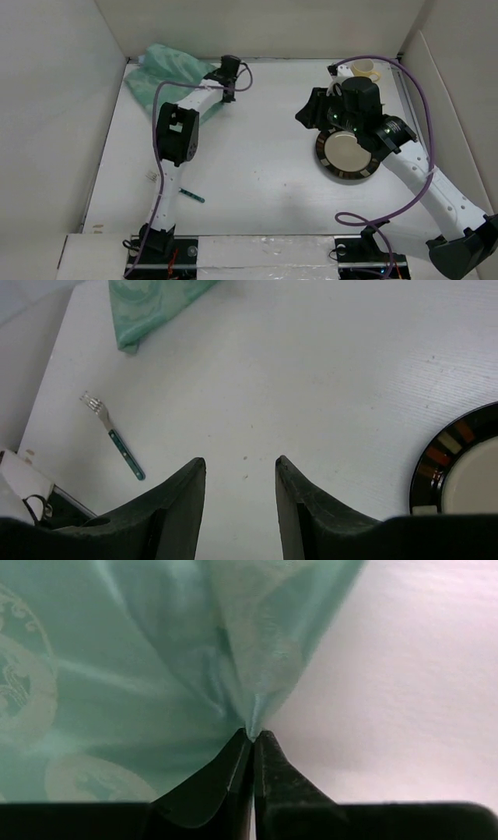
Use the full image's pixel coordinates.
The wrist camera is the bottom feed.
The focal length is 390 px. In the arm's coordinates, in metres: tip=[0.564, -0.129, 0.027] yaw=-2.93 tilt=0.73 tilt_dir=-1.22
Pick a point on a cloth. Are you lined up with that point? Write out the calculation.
Cloth: pixel (98, 600)
Going straight down, the gripper lands at: (253, 736)
Offset right in the picture: about -0.067 m
Offset up in the picture: about 0.053 m
Picture right, in the arm's axes = (cos(yaw), sin(yaw)) = (cos(-2.93), sin(-2.93)) = (-0.978, -0.210)
Picture up, in the arm's axes = (-sin(yaw), cos(yaw)) = (0.210, -0.978)
Move = offset right * picture right + offset up * picture up = -0.067 * (-0.978, -0.210) + 0.053 * (0.210, -0.978) = (0.077, -0.038) m
Target = tip + move = (0.564, -0.129) + (0.077, -0.038) = (0.641, -0.167) m
Length of the move = sqrt(0.077^2 + (-0.038)^2) = 0.086 m
Lined up (within 0.02 m)? 0.086 >= 0.02, so no
